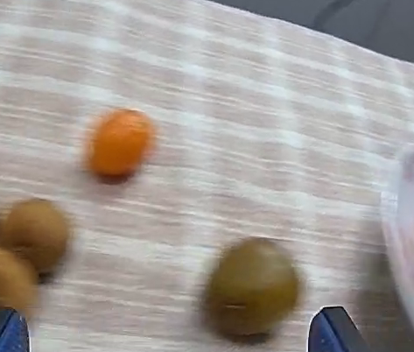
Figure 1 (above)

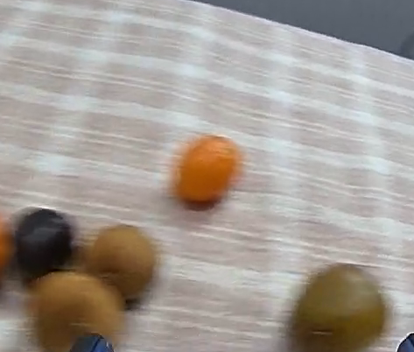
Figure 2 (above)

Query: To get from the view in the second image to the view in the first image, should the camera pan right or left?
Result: Right.
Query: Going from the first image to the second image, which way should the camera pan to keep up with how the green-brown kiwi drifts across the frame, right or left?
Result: Right.
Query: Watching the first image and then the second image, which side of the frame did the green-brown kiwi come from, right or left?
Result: Left.
